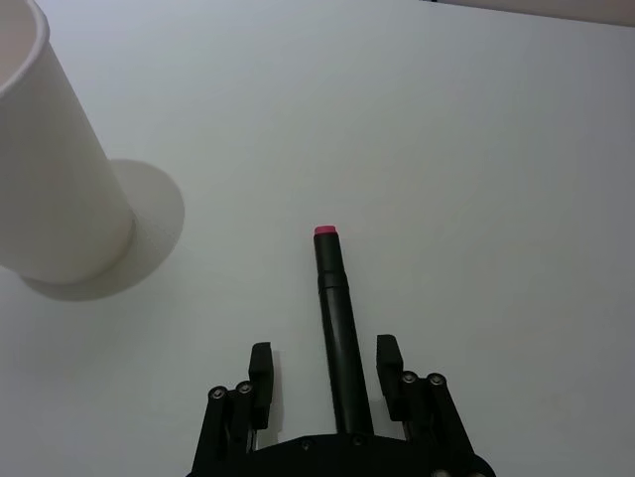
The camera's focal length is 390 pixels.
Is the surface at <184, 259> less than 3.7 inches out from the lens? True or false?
False

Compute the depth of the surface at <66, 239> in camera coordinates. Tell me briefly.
6.9 inches, roughly.

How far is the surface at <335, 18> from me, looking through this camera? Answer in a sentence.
The surface at <335, 18> sits about 13.0 inches away.

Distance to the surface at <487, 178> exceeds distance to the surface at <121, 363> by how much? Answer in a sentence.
That's about 2.6 inches.

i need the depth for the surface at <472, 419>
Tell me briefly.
Close to 7.1 inches.

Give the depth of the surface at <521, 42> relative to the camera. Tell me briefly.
Close to 12.4 inches.

